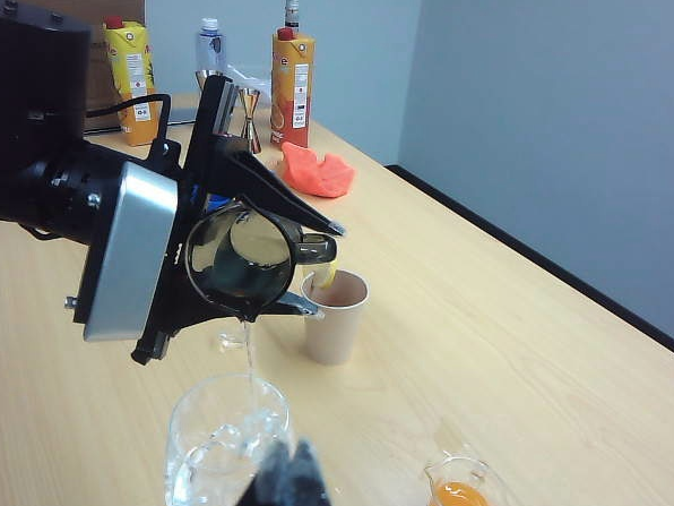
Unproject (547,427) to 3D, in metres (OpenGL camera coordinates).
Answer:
(0.223, -0.184, -0.545)

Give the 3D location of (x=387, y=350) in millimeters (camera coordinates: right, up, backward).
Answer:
(61, -118, -623)

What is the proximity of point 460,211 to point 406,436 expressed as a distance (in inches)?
85.08

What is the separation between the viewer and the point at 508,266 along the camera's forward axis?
802 millimetres

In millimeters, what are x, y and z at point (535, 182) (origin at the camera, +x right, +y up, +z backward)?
(824, 291, -2132)

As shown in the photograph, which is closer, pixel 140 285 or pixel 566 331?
pixel 140 285

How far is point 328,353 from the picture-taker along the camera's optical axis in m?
0.581

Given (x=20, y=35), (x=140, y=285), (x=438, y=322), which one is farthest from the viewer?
(x=438, y=322)

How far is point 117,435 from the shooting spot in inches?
19.56

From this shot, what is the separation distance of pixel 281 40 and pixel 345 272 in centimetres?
65.4

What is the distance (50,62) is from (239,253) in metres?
0.133

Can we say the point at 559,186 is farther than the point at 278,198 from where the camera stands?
Yes

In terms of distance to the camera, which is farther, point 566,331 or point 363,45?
point 363,45

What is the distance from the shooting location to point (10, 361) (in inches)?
22.07

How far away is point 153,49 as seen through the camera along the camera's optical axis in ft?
6.106

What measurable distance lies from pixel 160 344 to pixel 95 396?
283 mm

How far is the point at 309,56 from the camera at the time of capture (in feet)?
3.383

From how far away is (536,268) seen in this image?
0.802 meters

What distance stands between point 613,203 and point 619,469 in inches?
61.77

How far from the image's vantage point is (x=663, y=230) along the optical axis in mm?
1716

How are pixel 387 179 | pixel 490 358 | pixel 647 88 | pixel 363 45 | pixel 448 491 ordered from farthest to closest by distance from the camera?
pixel 363 45 → pixel 647 88 → pixel 387 179 → pixel 490 358 → pixel 448 491

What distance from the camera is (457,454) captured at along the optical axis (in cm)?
50.8

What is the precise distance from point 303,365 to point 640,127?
1.607 meters
